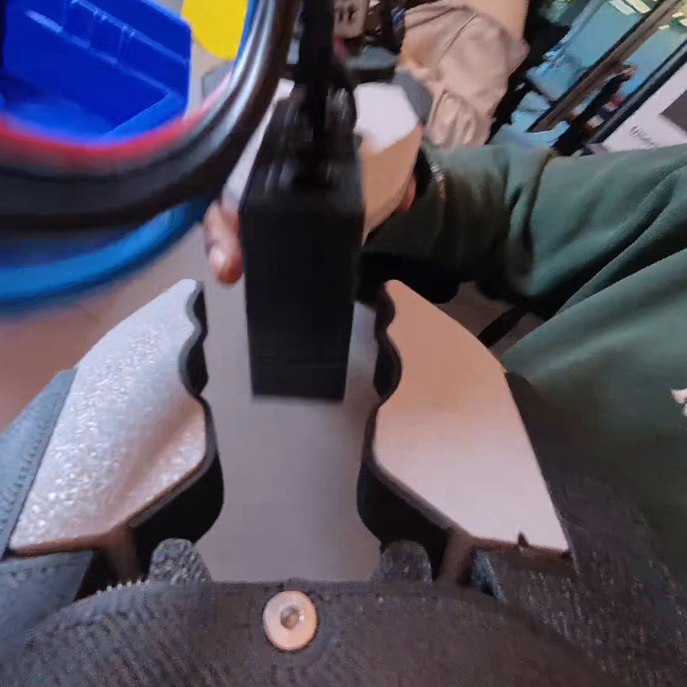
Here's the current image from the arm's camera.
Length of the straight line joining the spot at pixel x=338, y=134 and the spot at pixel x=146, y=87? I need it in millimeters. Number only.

322

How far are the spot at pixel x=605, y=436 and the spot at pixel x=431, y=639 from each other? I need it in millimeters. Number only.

266

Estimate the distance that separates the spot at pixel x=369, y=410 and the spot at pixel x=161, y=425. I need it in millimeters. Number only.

239

